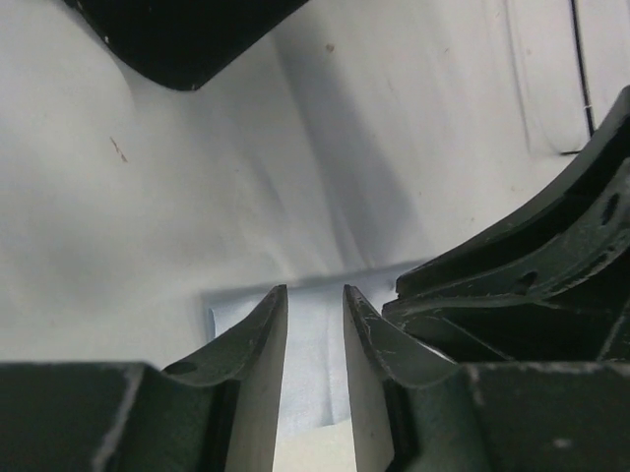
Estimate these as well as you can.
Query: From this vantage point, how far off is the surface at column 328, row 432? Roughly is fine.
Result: 19 cm
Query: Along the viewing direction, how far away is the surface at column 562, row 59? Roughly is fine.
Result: 26 cm
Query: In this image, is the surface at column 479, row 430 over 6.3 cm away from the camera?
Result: No
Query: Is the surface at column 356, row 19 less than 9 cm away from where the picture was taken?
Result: No
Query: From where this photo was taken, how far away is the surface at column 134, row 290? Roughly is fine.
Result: 15 cm
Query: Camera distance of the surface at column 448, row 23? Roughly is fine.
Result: 21 cm
